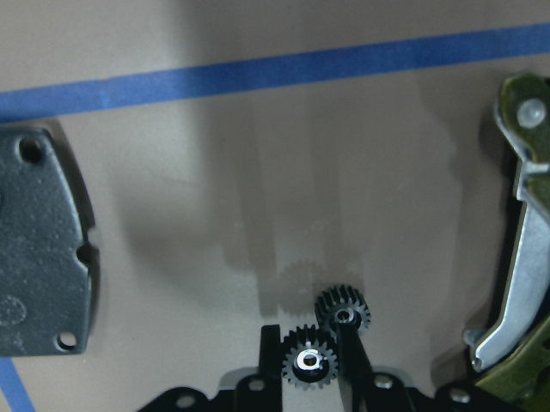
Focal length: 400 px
What depth would a depth sensor at the camera report for the spot at pixel x=59, y=93? Give it in metres. Answer: 0.133
distance from camera to the spot at pixel x=333, y=273? Give it in metres. Answer: 0.166
Give the depth of the spot at pixel x=58, y=150 relative to the camera. Give it in metres. Answer: 0.139
